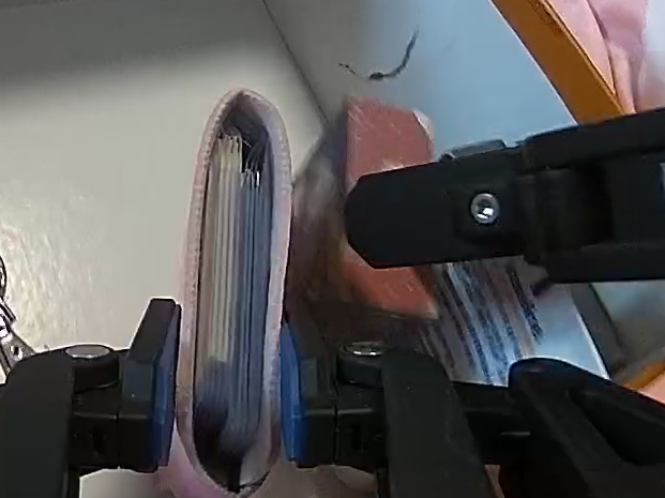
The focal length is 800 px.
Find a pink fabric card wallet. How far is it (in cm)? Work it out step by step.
Location: (225, 452)
Edges: (181, 301), (281, 310)
Size in pixels = sqrt((281 - 181)^2 + (310 - 301)^2) = 100 px
Real size: about 1.8 cm
Distance = focal length * real size / size in pixels = 800 * 1.8 / 100 = 14.4 cm
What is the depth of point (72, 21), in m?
0.30
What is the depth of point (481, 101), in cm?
24.0
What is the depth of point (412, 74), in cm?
26.7
